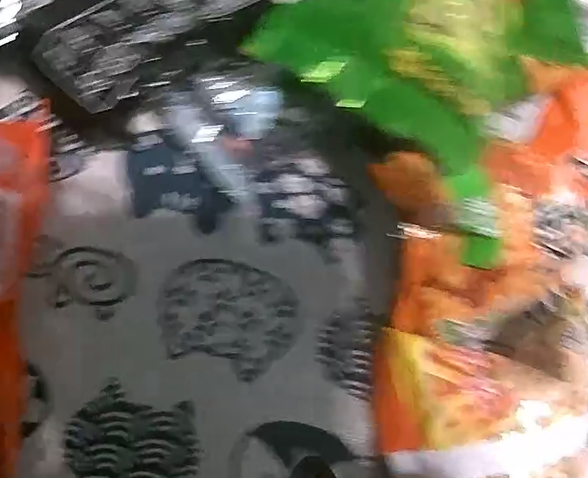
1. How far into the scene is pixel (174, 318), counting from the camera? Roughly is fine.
Looks like 13 centimeters.
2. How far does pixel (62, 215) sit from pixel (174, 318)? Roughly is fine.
Around 4 centimeters.
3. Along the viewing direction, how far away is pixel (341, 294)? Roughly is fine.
Depth: 15 centimeters.
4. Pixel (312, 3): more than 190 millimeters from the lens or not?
No.
